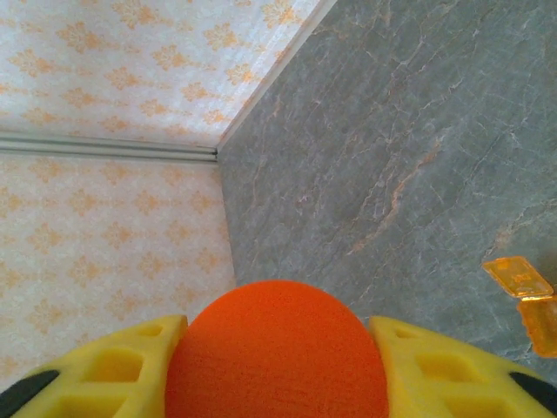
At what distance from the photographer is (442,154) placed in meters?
0.319

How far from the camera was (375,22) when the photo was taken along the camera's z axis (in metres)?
0.386

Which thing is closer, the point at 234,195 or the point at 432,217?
the point at 432,217

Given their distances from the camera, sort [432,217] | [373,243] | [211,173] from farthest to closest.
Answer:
[211,173], [373,243], [432,217]

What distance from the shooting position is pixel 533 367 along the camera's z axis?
0.843ft

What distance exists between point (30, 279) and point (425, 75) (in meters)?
0.708

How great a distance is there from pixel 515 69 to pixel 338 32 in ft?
0.777

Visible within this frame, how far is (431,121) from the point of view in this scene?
1.077ft

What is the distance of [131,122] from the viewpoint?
69.5 cm

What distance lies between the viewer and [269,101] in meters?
0.593

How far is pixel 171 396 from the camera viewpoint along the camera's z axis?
0.056 m

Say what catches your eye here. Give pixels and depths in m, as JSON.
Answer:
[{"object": "cap", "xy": [277, 340], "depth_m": 0.075}]

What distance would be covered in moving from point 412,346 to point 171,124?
2.408 feet

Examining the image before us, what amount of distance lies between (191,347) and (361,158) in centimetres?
36.4

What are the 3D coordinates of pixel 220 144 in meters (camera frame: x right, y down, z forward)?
(-0.146, -0.146, 0.812)

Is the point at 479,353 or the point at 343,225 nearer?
the point at 479,353

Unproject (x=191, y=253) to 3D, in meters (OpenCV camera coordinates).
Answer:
(-0.205, 0.108, 0.774)

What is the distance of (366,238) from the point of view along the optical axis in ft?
1.320
